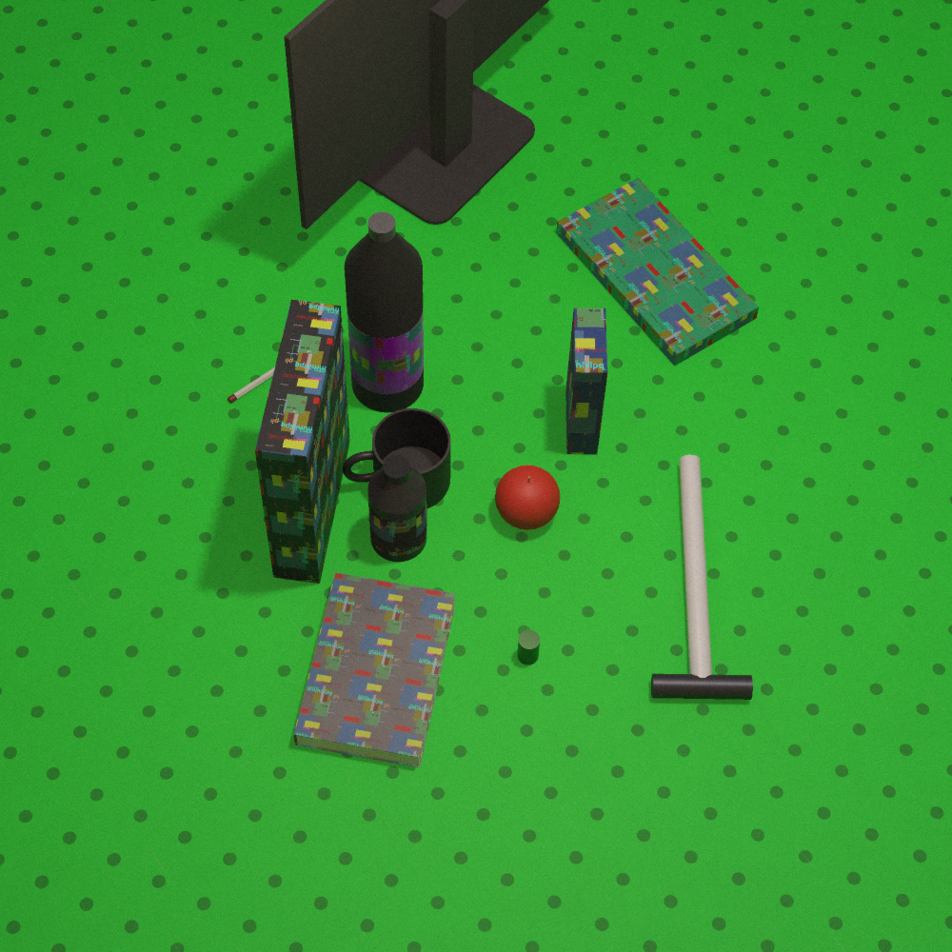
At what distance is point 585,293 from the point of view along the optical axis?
254.1 centimetres

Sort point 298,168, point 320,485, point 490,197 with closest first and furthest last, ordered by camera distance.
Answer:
point 320,485
point 298,168
point 490,197

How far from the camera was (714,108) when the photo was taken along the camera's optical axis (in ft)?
8.873

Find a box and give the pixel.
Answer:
(304, 441)

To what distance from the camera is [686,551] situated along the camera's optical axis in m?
2.326

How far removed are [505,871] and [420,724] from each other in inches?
7.23

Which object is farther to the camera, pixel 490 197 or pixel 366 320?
pixel 490 197

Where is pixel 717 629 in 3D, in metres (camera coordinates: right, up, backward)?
(0.274, -0.175, -2.297)

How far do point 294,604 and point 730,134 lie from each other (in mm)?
893

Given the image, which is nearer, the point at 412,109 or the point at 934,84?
the point at 412,109

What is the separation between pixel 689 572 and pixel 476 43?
0.748 meters

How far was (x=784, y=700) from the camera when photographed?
225.3 cm

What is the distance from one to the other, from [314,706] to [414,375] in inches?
16.99

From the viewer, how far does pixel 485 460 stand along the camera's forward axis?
94.89 inches

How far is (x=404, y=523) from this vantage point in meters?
2.261

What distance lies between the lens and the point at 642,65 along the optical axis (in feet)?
8.997

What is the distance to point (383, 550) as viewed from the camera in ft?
7.621

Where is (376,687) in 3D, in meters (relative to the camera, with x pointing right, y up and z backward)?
(-0.109, -0.233, -2.222)

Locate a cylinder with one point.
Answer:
(528,647)
